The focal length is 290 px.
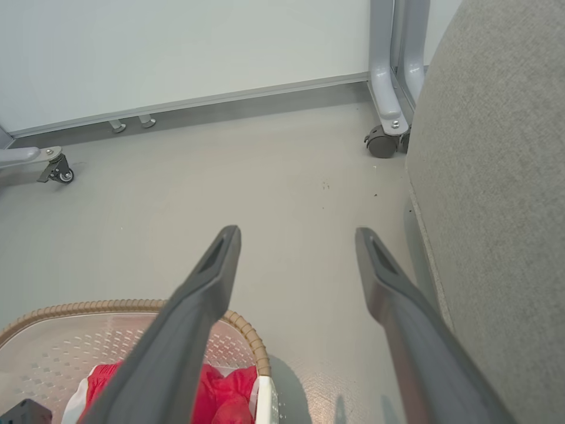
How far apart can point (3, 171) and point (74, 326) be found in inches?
30.00

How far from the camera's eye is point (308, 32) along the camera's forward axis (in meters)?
0.56

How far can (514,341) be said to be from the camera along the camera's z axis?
15.3 centimetres

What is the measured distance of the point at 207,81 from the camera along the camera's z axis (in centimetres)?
63.8

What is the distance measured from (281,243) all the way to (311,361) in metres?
0.18

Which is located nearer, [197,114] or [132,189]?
[132,189]

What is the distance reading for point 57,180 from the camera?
0.66m

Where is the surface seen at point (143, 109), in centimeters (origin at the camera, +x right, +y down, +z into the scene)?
(-33.6, -24.8, 69.2)

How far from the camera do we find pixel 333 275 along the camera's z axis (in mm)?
421

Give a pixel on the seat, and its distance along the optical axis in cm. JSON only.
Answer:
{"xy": [545, 176], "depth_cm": 13.5}

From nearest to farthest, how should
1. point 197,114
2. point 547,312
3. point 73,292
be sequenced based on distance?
point 547,312
point 73,292
point 197,114

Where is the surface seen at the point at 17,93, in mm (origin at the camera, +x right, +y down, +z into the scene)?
(-625, -279, 658)

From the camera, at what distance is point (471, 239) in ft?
0.65

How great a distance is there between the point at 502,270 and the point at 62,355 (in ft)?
1.46

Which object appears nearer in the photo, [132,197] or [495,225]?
[495,225]

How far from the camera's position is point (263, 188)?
1.829 feet

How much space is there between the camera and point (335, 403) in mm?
326
